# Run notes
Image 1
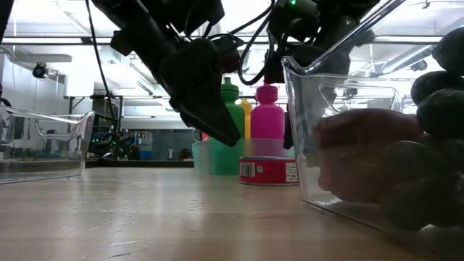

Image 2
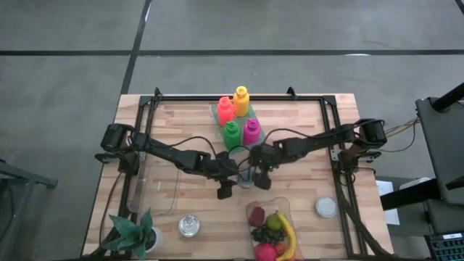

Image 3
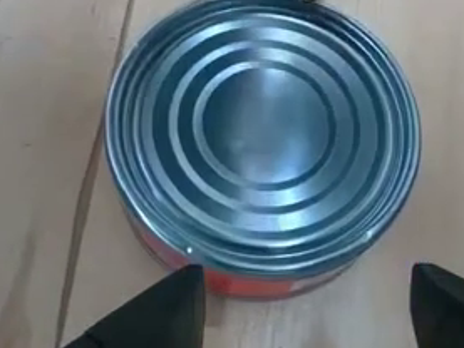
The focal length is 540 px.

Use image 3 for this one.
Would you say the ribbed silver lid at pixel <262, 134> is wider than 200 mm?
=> No.
